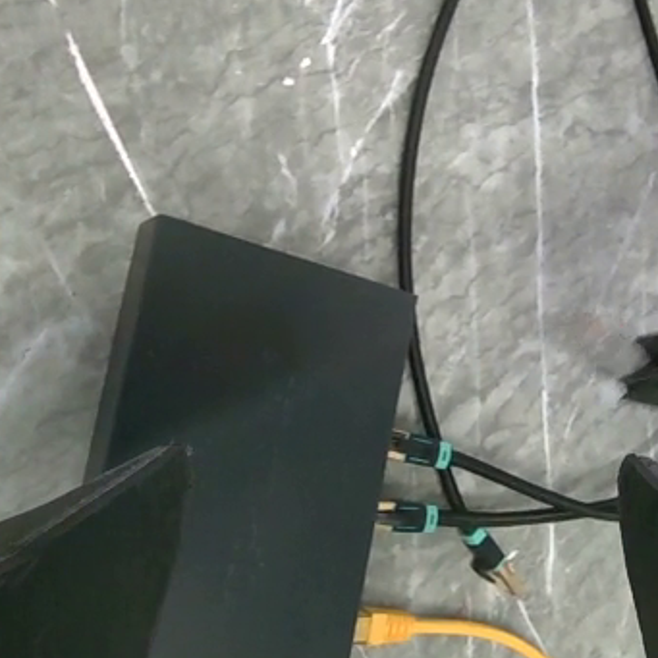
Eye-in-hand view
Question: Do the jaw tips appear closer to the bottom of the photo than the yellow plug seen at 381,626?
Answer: No.

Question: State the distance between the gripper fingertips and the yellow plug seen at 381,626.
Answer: That's about 16.6 centimeters.

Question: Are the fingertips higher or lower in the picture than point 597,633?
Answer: In the picture, the fingertips appear higher than point 597,633.

